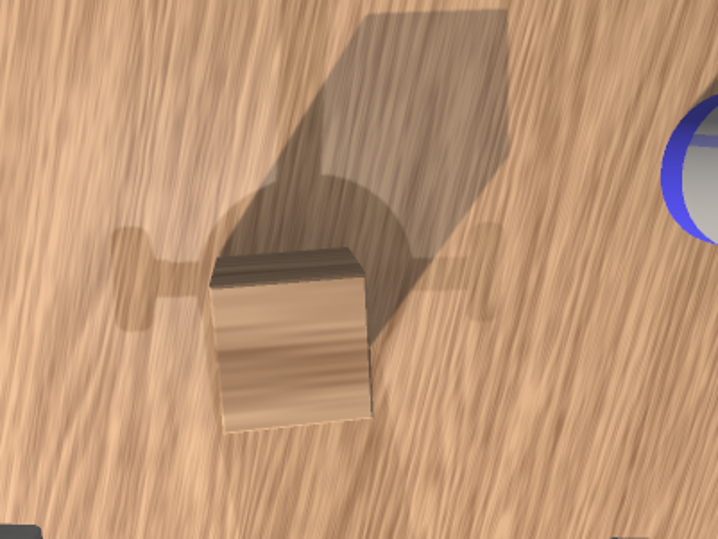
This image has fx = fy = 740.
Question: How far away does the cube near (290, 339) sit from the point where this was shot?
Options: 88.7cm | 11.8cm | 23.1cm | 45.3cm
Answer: 23.1cm

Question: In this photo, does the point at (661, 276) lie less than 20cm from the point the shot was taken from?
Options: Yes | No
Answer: No

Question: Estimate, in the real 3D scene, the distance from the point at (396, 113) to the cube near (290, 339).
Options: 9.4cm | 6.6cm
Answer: 9.4cm

